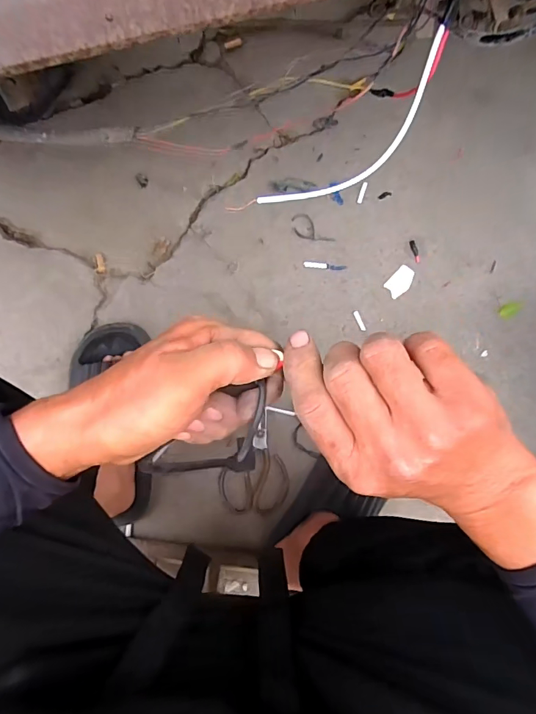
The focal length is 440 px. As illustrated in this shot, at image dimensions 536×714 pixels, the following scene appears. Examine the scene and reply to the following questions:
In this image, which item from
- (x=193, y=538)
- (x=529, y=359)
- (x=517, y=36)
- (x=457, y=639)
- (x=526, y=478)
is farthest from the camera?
(x=529, y=359)

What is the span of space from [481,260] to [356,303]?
24.5 cm

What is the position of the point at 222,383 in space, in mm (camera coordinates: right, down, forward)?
(-22, 13, 214)

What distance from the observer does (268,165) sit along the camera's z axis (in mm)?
720

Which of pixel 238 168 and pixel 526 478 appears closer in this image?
pixel 526 478

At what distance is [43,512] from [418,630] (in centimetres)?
33.0

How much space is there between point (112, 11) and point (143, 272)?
18.96 inches

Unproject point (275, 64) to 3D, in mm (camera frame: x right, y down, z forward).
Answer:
(12, -495, 736)

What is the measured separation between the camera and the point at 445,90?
769mm

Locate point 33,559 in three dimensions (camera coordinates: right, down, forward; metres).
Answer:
(-0.172, 0.149, 0.320)

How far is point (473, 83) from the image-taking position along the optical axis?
2.540ft

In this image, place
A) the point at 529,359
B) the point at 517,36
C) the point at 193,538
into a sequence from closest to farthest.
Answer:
the point at 517,36 < the point at 193,538 < the point at 529,359

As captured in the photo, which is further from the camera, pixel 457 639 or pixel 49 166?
pixel 49 166

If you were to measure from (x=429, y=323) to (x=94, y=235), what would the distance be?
570mm

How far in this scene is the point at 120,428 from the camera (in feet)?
0.680

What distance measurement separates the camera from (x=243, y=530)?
69.3 centimetres

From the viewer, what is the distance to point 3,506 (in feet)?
0.735

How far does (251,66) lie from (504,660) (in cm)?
85.7

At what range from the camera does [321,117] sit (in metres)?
0.731

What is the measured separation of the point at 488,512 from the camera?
0.243 m

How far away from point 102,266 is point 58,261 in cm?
6.4

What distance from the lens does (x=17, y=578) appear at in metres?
0.318

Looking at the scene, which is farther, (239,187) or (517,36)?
(239,187)
